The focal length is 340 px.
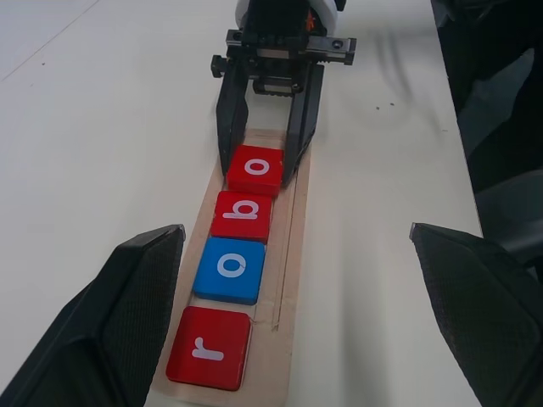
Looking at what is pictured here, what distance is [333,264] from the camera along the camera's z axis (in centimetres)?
18.5

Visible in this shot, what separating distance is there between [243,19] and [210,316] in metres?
0.174

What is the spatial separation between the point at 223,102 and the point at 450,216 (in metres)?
0.160

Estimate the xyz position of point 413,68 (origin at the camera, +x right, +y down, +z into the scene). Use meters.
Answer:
(0.130, -0.125, 0.302)

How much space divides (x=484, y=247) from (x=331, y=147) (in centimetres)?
17.1

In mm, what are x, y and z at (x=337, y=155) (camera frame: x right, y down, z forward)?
(46, -35, 234)

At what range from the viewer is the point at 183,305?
16.1 cm

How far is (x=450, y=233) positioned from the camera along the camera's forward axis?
0.089 metres

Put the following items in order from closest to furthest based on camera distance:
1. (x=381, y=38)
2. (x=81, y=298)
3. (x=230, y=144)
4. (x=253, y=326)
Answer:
(x=81, y=298)
(x=253, y=326)
(x=230, y=144)
(x=381, y=38)

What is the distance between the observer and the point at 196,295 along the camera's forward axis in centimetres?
16.3

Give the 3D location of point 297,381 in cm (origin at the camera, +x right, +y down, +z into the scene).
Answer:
(1.2, 7.9, 14.9)

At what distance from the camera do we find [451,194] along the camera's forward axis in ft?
0.719

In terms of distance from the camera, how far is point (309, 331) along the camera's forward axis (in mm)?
163

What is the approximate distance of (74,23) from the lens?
381mm

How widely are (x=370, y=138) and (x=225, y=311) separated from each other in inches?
6.52

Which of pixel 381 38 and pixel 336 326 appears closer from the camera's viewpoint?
pixel 336 326

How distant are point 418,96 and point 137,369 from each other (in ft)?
0.945

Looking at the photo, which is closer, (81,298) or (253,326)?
(81,298)

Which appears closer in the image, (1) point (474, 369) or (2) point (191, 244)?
(1) point (474, 369)

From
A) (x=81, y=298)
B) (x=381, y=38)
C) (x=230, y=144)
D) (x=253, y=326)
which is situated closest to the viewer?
(x=81, y=298)

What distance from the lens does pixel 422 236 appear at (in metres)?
0.098

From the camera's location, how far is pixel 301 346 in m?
0.158

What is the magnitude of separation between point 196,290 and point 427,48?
1.031ft
